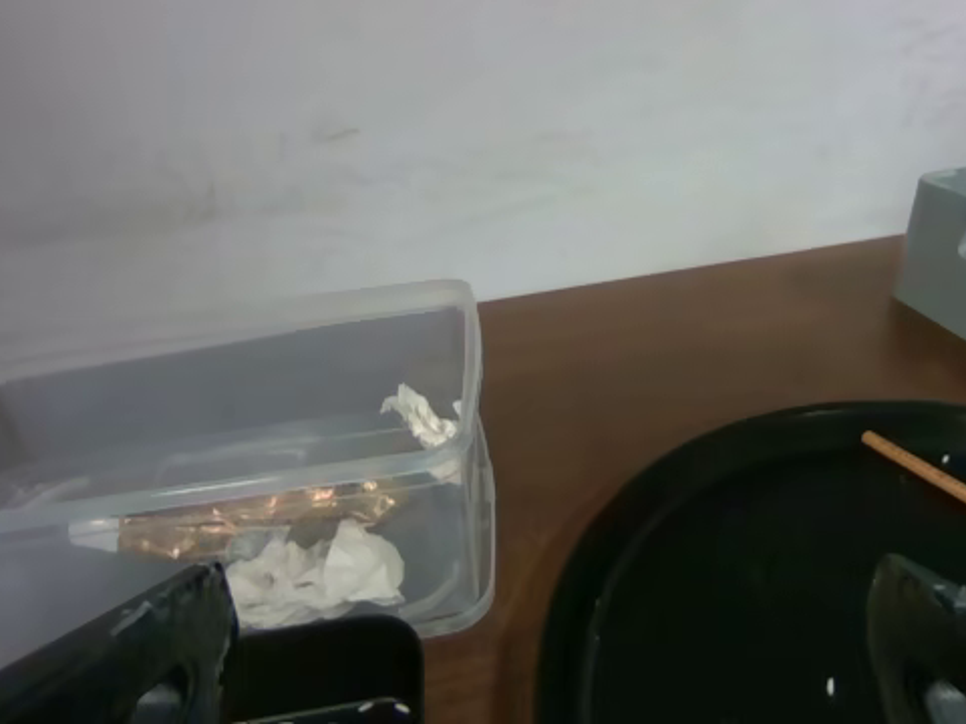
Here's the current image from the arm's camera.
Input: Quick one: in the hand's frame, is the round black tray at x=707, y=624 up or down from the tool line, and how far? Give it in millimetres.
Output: 160 millimetres down.
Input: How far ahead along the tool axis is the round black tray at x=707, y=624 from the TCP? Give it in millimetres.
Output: 139 millimetres.
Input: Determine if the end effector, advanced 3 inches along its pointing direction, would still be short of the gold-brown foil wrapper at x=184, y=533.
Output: Yes.
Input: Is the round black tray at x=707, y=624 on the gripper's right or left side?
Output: Right.
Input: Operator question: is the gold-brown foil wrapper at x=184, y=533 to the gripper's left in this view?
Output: Yes.
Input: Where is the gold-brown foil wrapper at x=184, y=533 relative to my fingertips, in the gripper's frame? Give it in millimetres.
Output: 189 millimetres left, 152 millimetres down and 189 millimetres forward.
